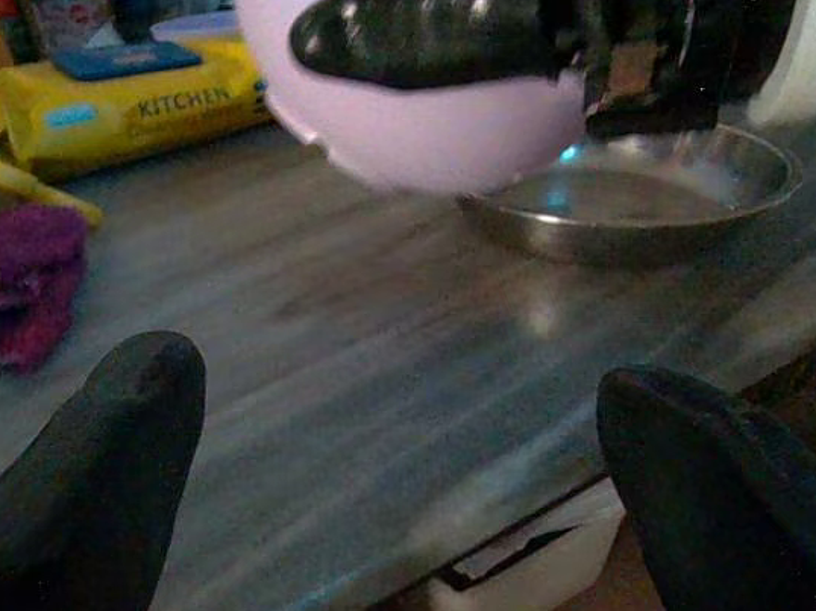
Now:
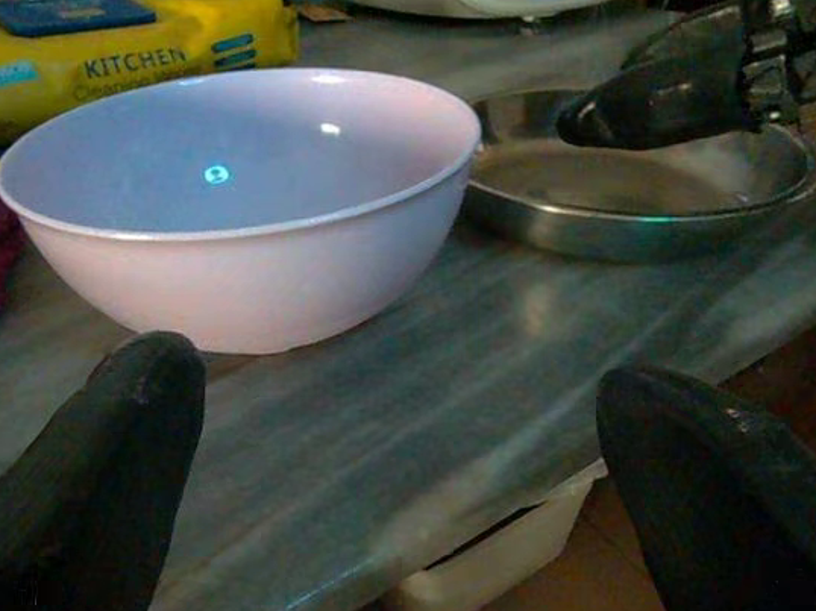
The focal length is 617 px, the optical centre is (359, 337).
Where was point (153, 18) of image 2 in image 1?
[199, 61]
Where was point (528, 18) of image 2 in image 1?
hidden
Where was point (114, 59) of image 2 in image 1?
[165, 99]
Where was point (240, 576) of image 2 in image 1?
[291, 556]
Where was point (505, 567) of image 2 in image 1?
[540, 592]
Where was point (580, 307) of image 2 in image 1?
[602, 318]
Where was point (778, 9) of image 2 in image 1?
moved
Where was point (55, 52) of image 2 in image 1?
[112, 94]
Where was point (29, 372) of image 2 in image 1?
hidden
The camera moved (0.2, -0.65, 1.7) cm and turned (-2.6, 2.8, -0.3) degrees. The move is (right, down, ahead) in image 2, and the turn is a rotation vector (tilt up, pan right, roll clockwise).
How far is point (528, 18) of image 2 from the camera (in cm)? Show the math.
Match in image 1: hidden, so can't triangulate
Depth ≈ 57.2 cm
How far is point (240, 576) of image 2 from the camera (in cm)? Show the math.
Match in image 1: (291, 556)
Lens distortion: small
Corrected for the turn = (291, 556) rotated by (2.6, -2.8, 0.3) degrees = (260, 526)
Shift in y = 526 - 576 = -50 px
Pixels from centre = 526 - 337 = 189 px
Depth = (focal length · move down - pixels from centre · move ahead) / shift = (617 · (-0.65) - 189 · 1.7) / (-50) = (-401.05 - 321.3) / (-50) = -722.35 / (-50) = 14.4 cm
